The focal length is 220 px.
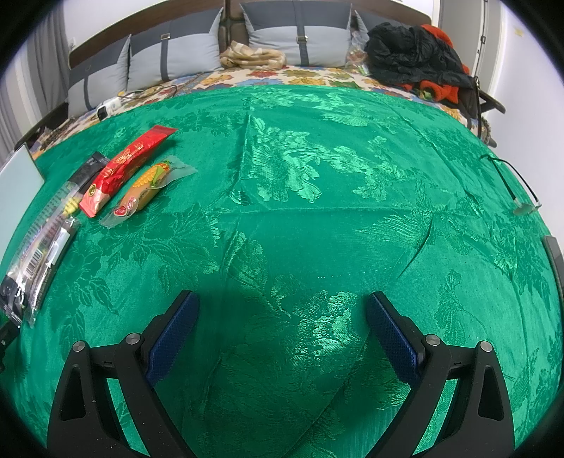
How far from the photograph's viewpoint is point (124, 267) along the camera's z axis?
12.6 centimetres

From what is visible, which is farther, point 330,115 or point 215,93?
point 215,93

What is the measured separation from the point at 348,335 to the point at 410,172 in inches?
6.86

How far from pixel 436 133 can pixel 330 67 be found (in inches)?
35.55

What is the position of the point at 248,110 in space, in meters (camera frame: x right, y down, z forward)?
(-0.044, -0.175, 0.273)

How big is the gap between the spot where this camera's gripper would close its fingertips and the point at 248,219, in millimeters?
55

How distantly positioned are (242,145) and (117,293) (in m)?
0.178

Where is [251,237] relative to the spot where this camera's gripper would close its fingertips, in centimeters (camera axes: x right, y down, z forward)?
(-1.9, -3.4, 1.1)

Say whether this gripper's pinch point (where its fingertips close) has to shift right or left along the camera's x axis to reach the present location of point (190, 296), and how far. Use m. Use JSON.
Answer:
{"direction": "left", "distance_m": 0.047}

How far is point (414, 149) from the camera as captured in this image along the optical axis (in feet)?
0.713

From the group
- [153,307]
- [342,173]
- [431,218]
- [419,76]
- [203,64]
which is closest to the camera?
[153,307]

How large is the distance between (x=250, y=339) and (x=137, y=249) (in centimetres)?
10.5

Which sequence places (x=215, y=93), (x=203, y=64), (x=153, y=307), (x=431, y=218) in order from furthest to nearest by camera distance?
(x=203, y=64)
(x=215, y=93)
(x=431, y=218)
(x=153, y=307)

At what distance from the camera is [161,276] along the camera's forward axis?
12.3 cm

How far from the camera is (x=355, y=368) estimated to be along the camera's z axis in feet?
0.297

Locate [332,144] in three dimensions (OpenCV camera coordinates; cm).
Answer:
(5.6, -9.4, 21.2)

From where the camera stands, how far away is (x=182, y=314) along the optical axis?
89mm

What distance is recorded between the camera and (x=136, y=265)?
12.7cm

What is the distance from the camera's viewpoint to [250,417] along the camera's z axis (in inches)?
3.01

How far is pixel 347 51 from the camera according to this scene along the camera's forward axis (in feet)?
2.557

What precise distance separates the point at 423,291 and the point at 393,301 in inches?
0.96

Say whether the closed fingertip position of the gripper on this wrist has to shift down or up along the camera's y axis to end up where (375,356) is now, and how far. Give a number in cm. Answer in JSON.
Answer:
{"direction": "down", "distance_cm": 2.8}

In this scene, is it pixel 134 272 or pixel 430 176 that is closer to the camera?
pixel 134 272

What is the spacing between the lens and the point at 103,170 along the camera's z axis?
0.160 meters

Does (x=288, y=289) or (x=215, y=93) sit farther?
(x=215, y=93)

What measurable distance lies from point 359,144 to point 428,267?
0.503 ft

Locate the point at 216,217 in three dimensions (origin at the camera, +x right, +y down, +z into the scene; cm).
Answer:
(-4.6, -1.2, 15.2)
